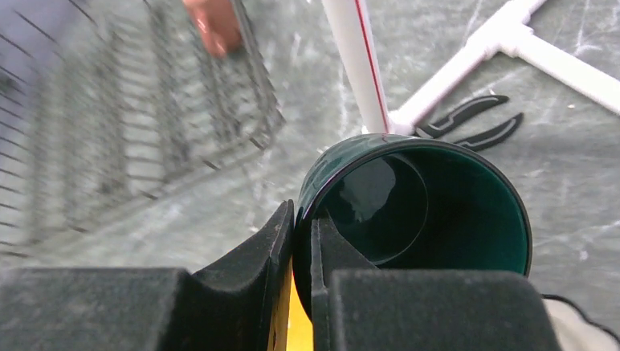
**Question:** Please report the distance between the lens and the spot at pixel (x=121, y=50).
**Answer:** Depth: 24.2 inches.

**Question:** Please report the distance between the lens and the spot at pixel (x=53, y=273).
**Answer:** Depth: 1.4 inches.

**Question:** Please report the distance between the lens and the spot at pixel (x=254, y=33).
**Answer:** Depth: 21.0 inches.

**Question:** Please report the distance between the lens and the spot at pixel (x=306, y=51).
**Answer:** Depth: 19.2 inches.

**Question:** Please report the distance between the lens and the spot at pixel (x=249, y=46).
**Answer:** Depth: 19.9 inches.

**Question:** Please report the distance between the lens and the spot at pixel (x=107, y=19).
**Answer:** Depth: 26.2 inches.

